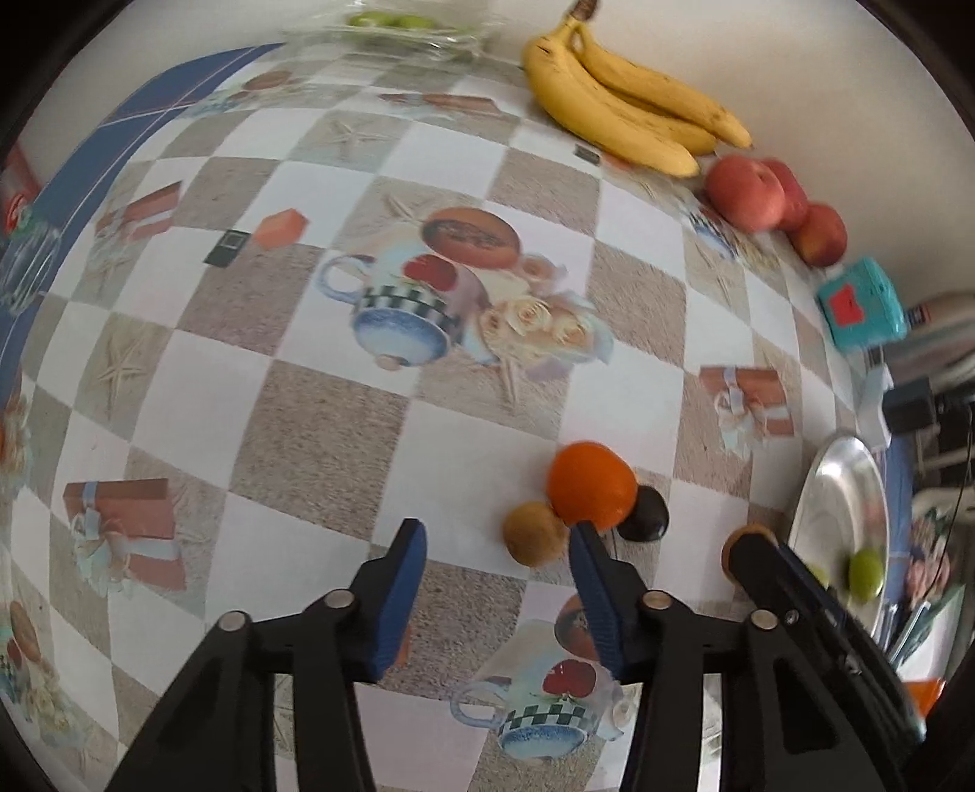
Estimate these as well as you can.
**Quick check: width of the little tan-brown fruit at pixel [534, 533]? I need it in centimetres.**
2.2 cm

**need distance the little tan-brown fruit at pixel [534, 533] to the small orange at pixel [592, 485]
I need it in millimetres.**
27 mm

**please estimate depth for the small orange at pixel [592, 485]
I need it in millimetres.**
129 mm

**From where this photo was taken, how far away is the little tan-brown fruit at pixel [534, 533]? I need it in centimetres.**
13.0 cm

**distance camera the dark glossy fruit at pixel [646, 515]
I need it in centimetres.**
14.3 cm

